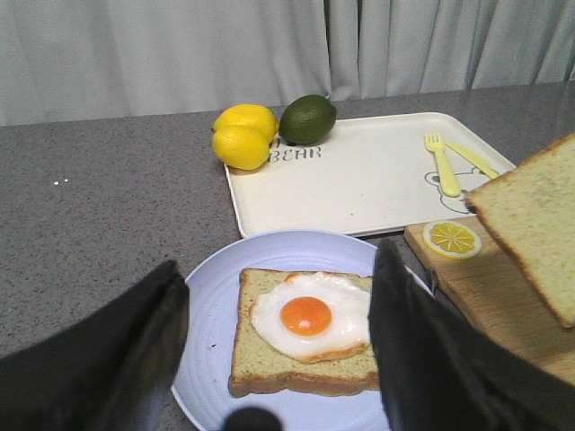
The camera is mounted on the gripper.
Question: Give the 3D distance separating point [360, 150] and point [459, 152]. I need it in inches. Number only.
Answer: 5.5

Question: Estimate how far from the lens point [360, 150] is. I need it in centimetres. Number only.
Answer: 63.7

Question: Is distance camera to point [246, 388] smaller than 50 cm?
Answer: yes

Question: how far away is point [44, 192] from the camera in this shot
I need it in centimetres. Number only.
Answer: 53.8

